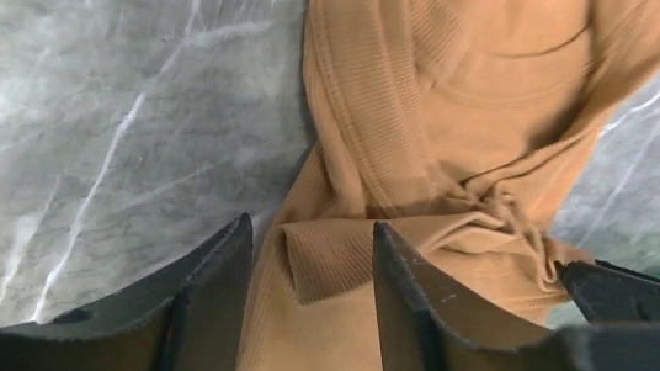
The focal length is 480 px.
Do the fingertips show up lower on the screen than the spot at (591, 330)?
Nope.

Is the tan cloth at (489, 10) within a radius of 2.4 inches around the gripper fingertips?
Nope.

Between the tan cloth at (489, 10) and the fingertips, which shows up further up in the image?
The tan cloth at (489, 10).

